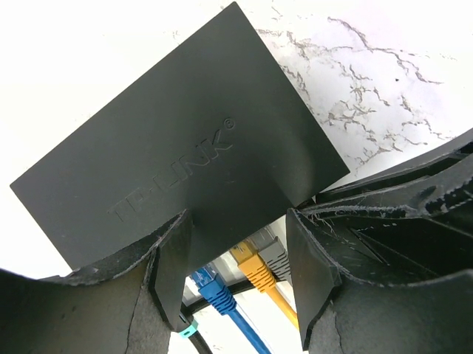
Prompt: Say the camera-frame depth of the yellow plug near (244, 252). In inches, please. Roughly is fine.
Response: Around 6 inches

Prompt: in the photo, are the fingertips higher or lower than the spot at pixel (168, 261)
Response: Higher

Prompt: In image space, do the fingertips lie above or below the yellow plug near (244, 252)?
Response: Above

